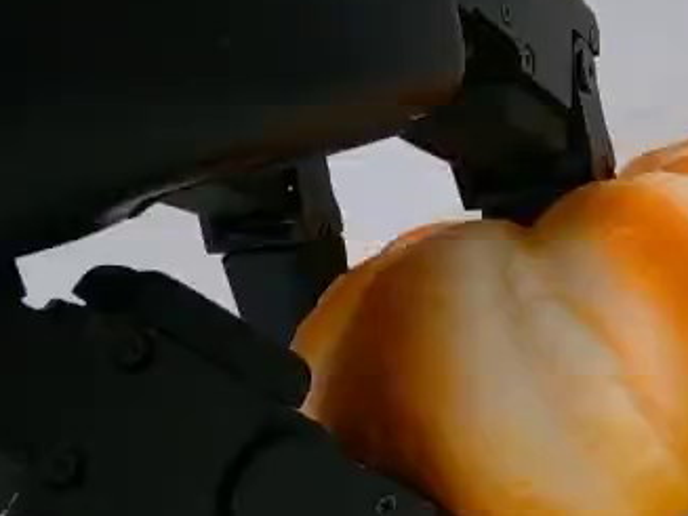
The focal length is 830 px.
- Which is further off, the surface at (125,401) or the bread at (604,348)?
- the bread at (604,348)
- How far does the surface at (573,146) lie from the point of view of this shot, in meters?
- approximately 0.142 m
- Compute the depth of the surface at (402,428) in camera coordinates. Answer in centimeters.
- approximately 11.9 cm
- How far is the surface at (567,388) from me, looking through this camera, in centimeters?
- approximately 11.7 cm
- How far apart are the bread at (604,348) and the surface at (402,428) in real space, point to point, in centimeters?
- approximately 3.2 cm
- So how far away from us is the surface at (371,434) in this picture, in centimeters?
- approximately 12.3 cm
